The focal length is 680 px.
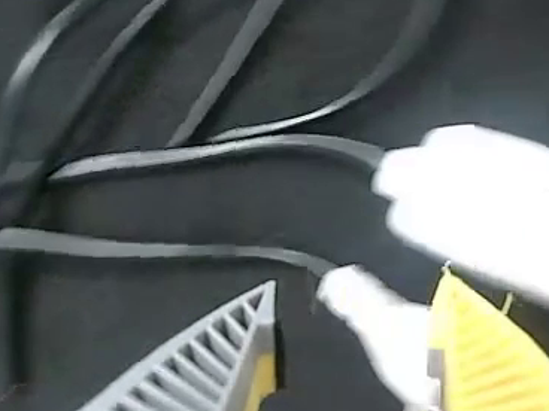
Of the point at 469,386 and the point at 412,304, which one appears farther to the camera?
the point at 412,304

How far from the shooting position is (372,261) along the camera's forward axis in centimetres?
17.2

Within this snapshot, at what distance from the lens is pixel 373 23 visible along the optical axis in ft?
0.614

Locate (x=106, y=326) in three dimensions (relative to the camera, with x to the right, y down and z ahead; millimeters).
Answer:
(-45, 33, 187)

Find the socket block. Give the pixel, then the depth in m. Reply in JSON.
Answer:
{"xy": [525, 218], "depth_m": 0.148}

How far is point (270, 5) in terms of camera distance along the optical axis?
0.197m

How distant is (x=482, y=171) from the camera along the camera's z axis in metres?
0.154

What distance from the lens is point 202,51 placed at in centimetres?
19.9

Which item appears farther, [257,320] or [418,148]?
[418,148]

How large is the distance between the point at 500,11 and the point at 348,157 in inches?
2.25

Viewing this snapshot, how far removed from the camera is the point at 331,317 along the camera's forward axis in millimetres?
172

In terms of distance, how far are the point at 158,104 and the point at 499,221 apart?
102 mm

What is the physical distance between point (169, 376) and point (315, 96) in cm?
10.5

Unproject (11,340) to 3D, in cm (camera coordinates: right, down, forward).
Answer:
(-7.2, 3.7, 19.3)

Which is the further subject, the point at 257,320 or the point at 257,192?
the point at 257,192

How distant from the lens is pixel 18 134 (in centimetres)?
20.8

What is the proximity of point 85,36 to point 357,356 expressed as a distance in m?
0.126

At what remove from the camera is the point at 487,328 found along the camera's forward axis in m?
0.111
